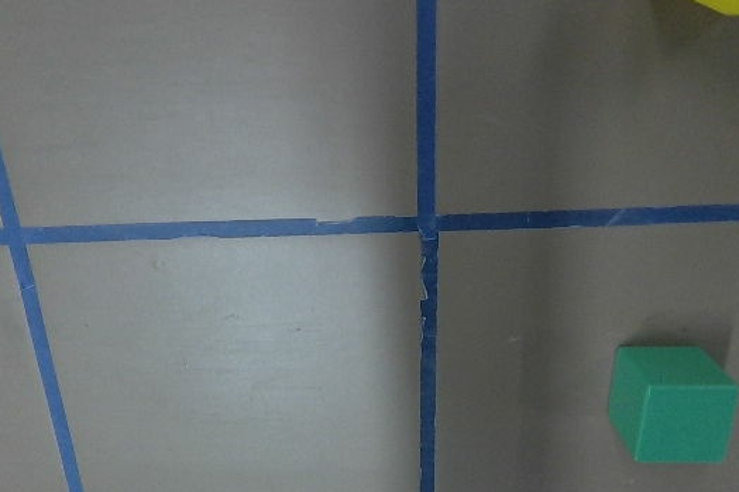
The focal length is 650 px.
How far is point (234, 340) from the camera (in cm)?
40.3
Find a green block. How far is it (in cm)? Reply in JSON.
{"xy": [672, 403], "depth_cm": 35.1}
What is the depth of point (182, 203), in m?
0.370
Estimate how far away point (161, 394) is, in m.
0.420
